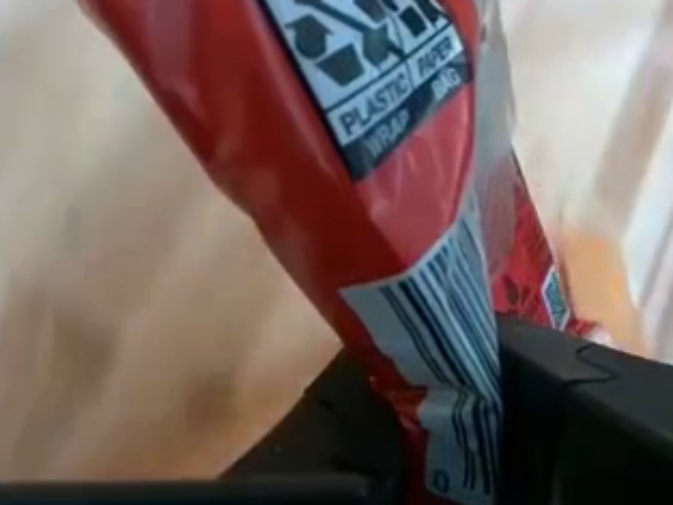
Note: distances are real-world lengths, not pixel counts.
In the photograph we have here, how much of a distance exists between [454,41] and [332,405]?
4.0cm

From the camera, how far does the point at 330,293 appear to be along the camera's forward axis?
0.222 feet

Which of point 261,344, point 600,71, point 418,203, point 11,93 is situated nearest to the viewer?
point 418,203

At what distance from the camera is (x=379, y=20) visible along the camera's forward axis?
0.07 m

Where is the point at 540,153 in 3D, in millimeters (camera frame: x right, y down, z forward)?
(103, -50, 345)

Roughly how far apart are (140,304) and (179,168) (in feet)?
0.15

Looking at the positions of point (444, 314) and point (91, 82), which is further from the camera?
point (91, 82)

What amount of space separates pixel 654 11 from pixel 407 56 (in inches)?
16.58

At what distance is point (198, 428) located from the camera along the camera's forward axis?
0.24m

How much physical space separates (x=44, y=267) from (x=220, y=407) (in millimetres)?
75

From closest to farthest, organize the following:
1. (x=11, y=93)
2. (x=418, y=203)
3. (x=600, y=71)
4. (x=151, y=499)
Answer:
(x=151, y=499)
(x=418, y=203)
(x=11, y=93)
(x=600, y=71)

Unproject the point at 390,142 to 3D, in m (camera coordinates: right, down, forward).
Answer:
(0.005, -0.010, 0.064)

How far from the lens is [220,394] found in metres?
0.24

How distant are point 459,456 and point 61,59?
179 millimetres

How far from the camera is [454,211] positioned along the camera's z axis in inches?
2.73

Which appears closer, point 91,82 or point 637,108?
point 91,82

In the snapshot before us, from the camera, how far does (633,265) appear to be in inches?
15.85

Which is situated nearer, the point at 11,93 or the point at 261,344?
the point at 11,93

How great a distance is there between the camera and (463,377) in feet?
0.23

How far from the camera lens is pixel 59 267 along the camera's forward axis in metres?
0.21

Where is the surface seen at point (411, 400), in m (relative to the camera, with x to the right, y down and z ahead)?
(0.008, 0.015, 0.072)

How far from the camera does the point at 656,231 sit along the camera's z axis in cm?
41.8

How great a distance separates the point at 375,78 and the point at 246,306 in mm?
188
